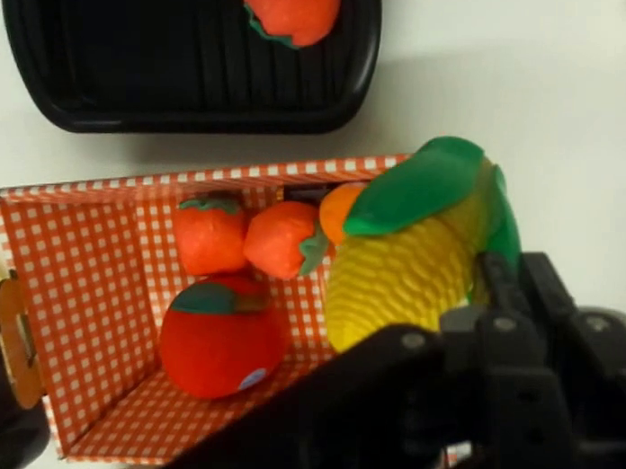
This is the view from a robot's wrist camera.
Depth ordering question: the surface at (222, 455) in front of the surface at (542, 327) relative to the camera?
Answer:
Yes
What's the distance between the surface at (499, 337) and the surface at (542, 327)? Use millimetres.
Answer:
18 mm
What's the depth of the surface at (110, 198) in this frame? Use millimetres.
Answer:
420 mm
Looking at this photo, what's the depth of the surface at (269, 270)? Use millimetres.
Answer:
423 mm
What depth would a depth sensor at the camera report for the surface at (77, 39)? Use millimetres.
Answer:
482 mm
